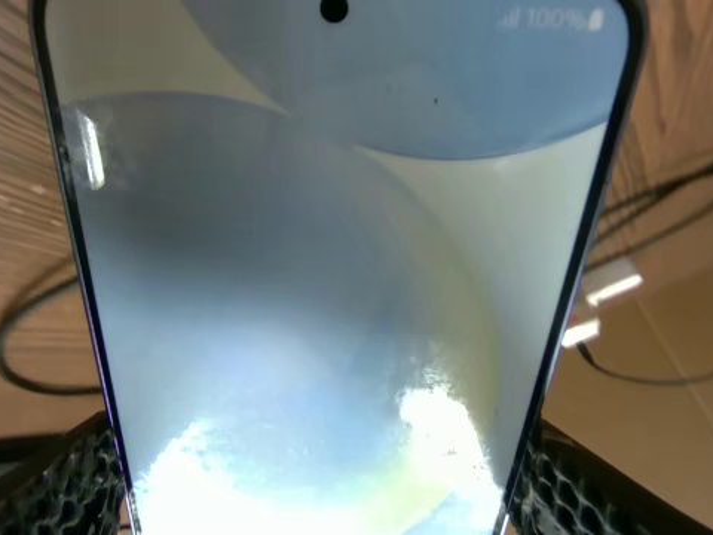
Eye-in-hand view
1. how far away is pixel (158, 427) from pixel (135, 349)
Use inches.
approx. 0.6 in
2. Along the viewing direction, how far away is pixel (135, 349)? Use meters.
approx. 0.077 m
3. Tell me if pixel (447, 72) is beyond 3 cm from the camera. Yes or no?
yes
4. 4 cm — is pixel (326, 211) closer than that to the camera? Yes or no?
no
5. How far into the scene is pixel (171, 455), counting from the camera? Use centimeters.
approx. 8.6 cm
